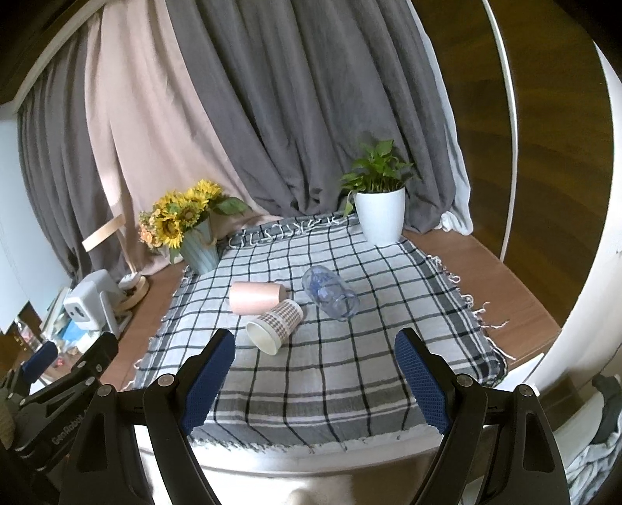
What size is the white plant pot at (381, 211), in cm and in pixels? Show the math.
Physical size ≈ 12.0 cm
Edge pixels: (359, 220), (404, 215)
Size in pixels = √((404 − 359)² + (220 − 215)²) = 45 px
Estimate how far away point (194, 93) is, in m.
0.548
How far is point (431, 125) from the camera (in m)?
0.479
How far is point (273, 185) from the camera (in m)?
0.708
